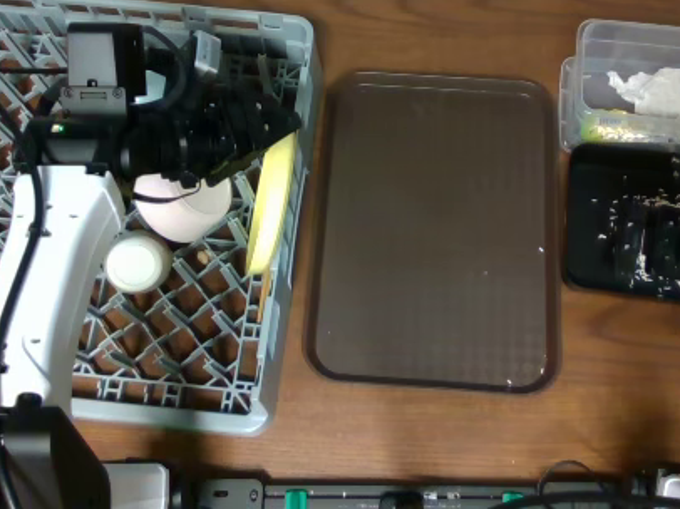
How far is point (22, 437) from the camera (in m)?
0.403
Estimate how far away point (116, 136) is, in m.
0.550
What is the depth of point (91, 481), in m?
0.464
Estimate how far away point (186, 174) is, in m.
0.726
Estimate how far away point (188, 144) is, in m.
0.663
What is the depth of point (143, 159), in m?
0.597
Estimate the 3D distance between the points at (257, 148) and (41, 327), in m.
0.274
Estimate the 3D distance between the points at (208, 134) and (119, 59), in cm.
10.4
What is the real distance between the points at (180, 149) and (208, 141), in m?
0.029
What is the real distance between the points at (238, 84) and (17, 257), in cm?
27.2
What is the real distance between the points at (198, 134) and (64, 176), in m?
0.162
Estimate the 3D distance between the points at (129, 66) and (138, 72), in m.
0.010
